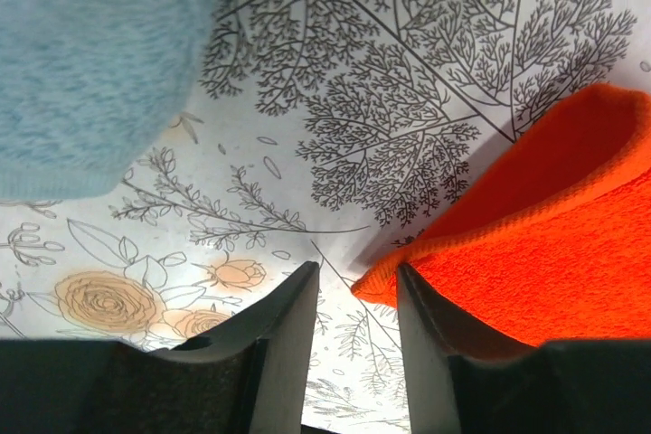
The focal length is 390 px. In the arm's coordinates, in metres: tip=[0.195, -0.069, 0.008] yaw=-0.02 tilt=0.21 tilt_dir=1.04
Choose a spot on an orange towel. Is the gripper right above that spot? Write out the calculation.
Orange towel: pixel (586, 246)
Going straight down, the gripper lands at: (355, 256)
Offset right in the image ≈ 0.089 m
Offset up in the image ≈ 0.008 m
Image right, in the arm's axes = (cos(yaw), sin(yaw)) = (cos(-0.02), sin(-0.02)) = (1.000, -0.020)
Image up, in the arm's axes = (-sin(yaw), cos(yaw)) = (0.020, 1.000)
Move = offset right × image right + offset up × image up = 0.089 × (1.000, -0.020) + 0.008 × (0.020, 1.000) = (0.089, 0.006) m
Goal = tip + move = (0.195, -0.069) + (0.089, 0.006) = (0.284, -0.063) m
Distance to move = √(0.089² + 0.006²) = 0.089 m
Lined up (within 0.02 m)? 0.089 ≥ 0.02, so no
